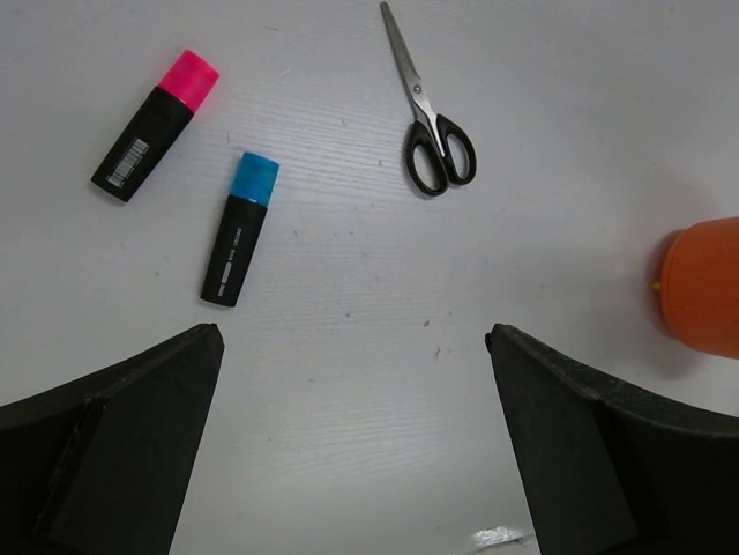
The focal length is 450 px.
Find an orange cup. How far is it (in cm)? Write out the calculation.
Pixel: (699, 278)
Edges: (696, 224), (696, 349)
Size in pixels = 349 - 224 = 125 px
Actual size ~ 12.9 cm
Distance from the camera = focal length * actual size / size in pixels = 450 * 12.9 / 125 = 46.4 cm
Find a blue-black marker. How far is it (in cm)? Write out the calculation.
Pixel: (247, 202)
Edges: (217, 303), (261, 157)
Size in pixels = sqrt((261 - 217)**2 + (303 - 157)**2) = 152 px
Actual size ~ 10.3 cm
Distance from the camera = focal length * actual size / size in pixels = 450 * 10.3 / 152 = 30.5 cm
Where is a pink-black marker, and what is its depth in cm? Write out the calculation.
Pixel: (176, 98)
Edges: (107, 191), (204, 61)
Size in pixels = sqrt((204 - 107)**2 + (191 - 61)**2) = 162 px
Actual size ~ 10.3 cm
Distance from the camera = focal length * actual size / size in pixels = 450 * 10.3 / 162 = 28.6 cm
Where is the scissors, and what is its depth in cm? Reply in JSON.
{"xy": [432, 130], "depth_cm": 36.9}
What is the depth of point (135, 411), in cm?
9.7
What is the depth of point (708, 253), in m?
0.433
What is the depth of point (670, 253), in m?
0.471
